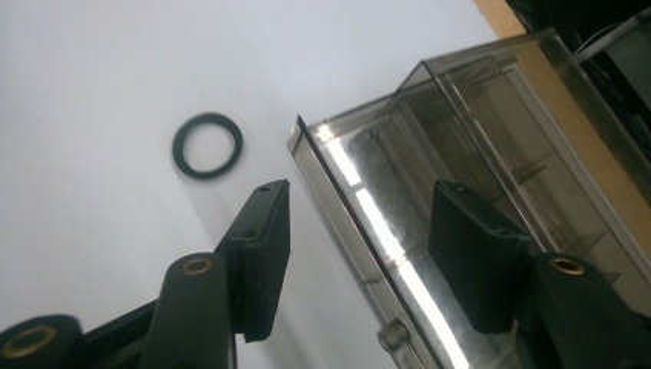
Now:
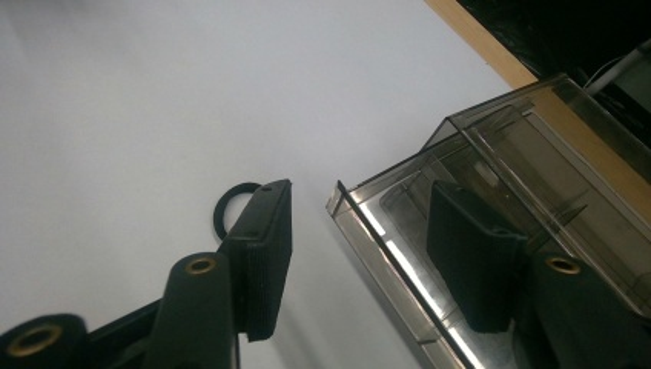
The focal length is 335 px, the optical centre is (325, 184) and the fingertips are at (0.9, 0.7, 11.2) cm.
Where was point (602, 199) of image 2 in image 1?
[562, 162]
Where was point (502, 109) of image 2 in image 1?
[482, 60]
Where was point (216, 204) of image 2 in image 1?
[176, 132]
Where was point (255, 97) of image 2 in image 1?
[226, 18]
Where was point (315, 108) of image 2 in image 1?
[290, 38]
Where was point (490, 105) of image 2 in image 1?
[471, 53]
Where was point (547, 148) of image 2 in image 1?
[522, 107]
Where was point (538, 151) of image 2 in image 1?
[512, 110]
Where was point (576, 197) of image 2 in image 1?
[539, 159]
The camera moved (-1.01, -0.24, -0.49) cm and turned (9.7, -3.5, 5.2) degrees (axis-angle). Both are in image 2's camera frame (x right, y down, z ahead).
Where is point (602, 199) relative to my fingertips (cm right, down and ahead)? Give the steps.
Same point in image 1: (562, 162)
Lens distortion: small
Corrected for the turn = (562, 162) rotated by (-9.7, 3.5, -5.2) degrees = (593, 196)
Disparity in x = 593 - 602 = -9 px, too small to triangulate
Depth: about 24.1 cm
Right of the camera: about 20.2 cm
Down from the camera: about 1.1 cm
From the fingertips = (right, down, depth) - fingertips = (20.2, 1.1, 24.1) - (0.9, 0.7, 11.2) = (19.3, 0.4, 12.9) cm
Between the fingers? no
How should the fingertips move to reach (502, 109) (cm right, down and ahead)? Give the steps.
Same point in image 1: (482, 60)
Lens distortion: small
Corrected for the turn = (482, 60) rotated by (-9.7, 3.5, -5.2) degrees = (490, 104)
Disparity in x = 490 - 502 = -12 px
Pixels from centre = 490 - 325 = 165 px
Depth = (focal length * move right - pixels from centre * move ahead) / disparity = (335 * (-1.01) - 165 * (-0.49)) / (-12) = (-338.35 - (-80.85)) / (-12) = -257.5 / (-12) = 21.5 cm
Right of the camera = (x - centre x) * depth / focal length = (502 - 325) * 21.5 / 335 = 11.4 cm
Down from the camera = (y - centre y) * depth / focal length = (109 - 184) * 21.5 / 335 = -4.8 cm
From the fingertips = (right, down, depth) - fingertips = (11.4, -4.8, 21.5) - (0.9, 0.7, 11.2) = (10.5, -5.5, 10.3) cm
Between the fingers? no
